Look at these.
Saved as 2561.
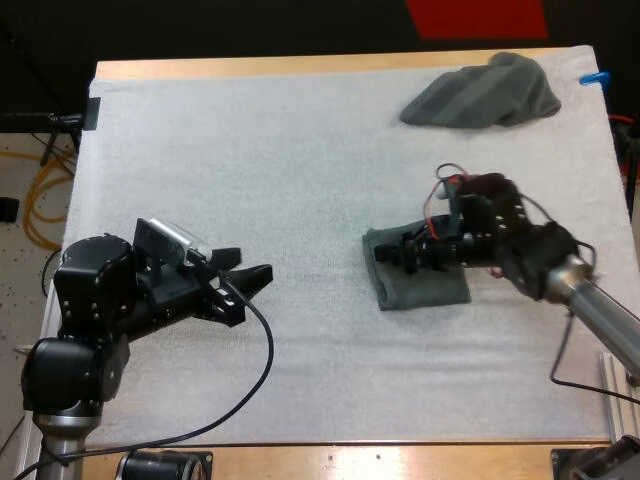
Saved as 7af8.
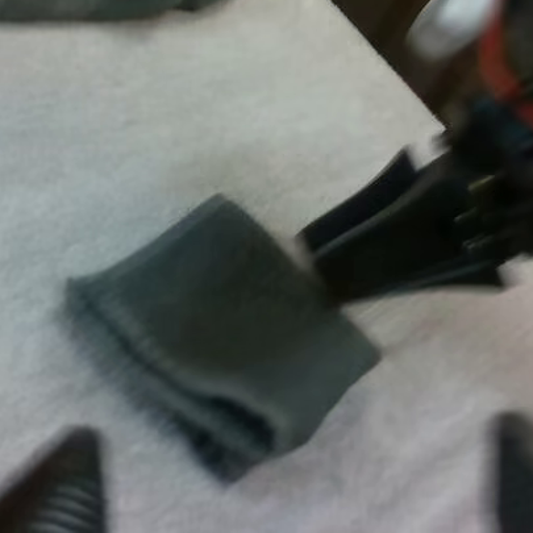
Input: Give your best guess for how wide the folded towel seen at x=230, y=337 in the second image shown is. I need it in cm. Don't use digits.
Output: fourteen centimetres
